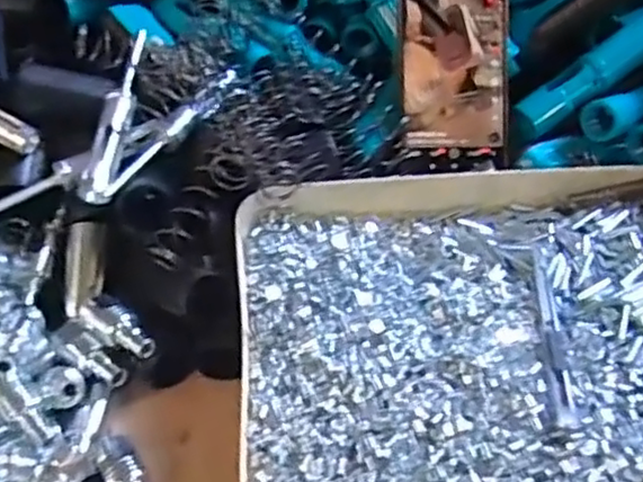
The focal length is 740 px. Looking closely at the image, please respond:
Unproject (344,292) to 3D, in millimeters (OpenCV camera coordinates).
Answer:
(14, 30, 438)

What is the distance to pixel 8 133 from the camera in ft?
1.56

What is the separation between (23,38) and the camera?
543mm

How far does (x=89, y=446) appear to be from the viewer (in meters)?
0.42

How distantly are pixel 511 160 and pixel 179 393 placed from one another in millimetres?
275

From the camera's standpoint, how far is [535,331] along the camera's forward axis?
0.40 meters

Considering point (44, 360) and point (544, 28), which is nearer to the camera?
point (44, 360)

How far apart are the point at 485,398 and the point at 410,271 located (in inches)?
4.66

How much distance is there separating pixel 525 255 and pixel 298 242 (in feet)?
0.48

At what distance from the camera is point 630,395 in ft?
1.25

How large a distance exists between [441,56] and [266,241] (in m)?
0.18

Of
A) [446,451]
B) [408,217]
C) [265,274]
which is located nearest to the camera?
[446,451]

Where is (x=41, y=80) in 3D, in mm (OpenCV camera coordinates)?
(-176, -101, 473)

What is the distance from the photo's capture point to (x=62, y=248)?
495 millimetres

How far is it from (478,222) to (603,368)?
142 mm

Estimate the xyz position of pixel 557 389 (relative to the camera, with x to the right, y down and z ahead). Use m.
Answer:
(0.122, 0.076, 0.375)

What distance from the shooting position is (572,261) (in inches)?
18.05

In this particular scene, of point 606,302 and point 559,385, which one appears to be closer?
point 559,385

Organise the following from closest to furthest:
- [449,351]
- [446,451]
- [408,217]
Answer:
[446,451] → [449,351] → [408,217]

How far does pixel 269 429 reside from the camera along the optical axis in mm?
366

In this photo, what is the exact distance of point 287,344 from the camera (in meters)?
0.40

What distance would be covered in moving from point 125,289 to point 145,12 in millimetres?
213

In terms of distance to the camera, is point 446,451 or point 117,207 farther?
point 117,207
